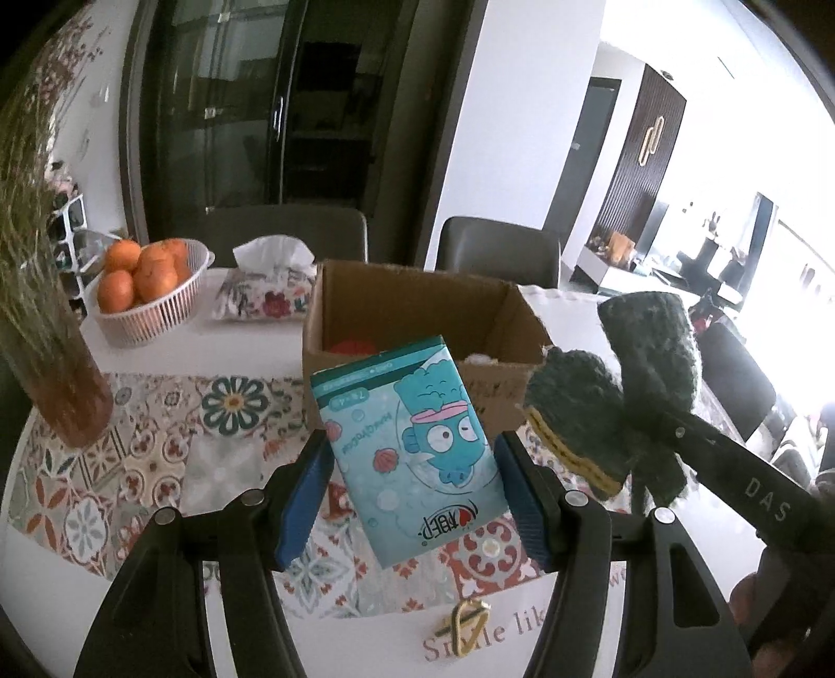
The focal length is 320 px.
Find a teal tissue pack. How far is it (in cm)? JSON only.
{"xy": [412, 448], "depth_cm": 10.0}
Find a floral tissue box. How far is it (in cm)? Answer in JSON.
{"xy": [266, 292], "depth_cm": 44.6}
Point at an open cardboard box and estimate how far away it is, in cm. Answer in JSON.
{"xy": [417, 323], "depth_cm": 40.6}
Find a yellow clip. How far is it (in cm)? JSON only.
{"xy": [464, 623], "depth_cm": 20.5}
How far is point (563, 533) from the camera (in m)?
0.065
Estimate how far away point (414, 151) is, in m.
1.355
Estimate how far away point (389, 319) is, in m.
0.397
